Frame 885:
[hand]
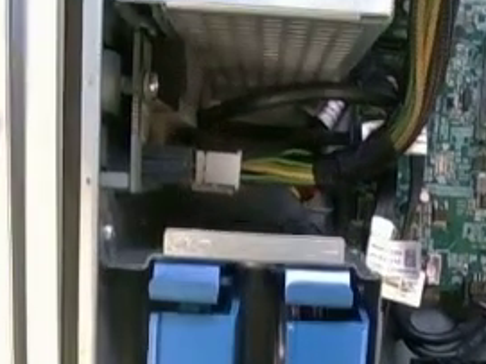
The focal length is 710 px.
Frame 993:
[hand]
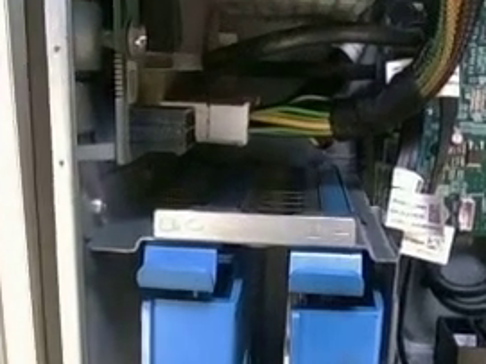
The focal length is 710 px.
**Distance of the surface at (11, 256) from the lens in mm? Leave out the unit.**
335

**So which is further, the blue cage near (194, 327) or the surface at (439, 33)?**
surface at (439, 33)

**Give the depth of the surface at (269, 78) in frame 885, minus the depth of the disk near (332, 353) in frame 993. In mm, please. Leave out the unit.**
90

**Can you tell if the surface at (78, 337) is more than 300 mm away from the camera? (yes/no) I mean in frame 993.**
No

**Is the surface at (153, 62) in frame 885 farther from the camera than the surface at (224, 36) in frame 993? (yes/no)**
No

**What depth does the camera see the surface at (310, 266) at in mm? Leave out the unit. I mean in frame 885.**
175

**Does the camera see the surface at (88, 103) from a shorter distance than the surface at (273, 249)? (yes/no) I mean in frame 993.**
Yes

